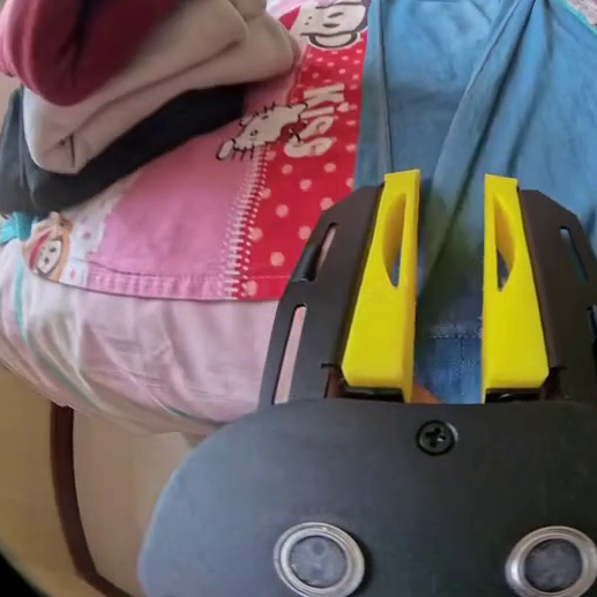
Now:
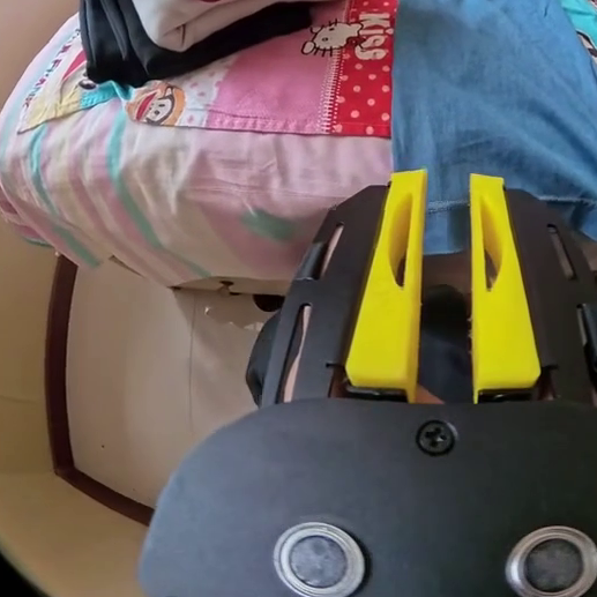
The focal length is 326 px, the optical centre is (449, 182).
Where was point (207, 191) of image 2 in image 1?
[107, 374]
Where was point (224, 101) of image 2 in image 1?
[108, 245]
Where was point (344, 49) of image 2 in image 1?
[272, 145]
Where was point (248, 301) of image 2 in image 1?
hidden
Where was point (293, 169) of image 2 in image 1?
[197, 357]
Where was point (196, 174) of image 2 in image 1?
[89, 353]
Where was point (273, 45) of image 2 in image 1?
[185, 151]
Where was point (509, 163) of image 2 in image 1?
hidden
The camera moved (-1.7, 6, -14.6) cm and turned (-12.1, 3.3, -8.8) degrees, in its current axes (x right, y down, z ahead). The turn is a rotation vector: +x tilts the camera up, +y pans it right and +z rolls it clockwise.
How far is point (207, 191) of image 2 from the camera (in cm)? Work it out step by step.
Match in image 1: (107, 374)
Lens distortion: too large to triangulate
Estimated depth ≈ 27.6 cm
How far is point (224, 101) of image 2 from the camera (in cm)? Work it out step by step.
Match in image 1: (108, 245)
Lens distortion: too large to triangulate
Estimated depth ≈ 28.5 cm
